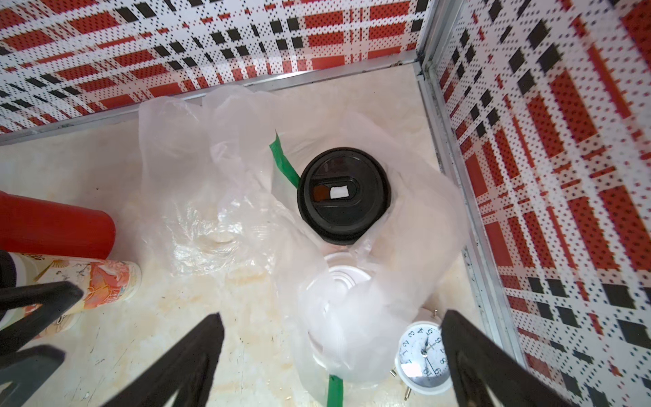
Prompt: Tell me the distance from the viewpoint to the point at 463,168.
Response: I'd estimate 41.7 centimetres.

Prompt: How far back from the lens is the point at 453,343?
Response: It's 9.1 centimetres away.

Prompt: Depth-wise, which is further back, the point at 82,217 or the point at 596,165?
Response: Farther: the point at 82,217

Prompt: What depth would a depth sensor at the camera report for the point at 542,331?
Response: The camera is 30.8 centimetres from the point at 542,331.

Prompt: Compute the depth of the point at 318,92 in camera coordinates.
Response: I'd estimate 45.0 centimetres.

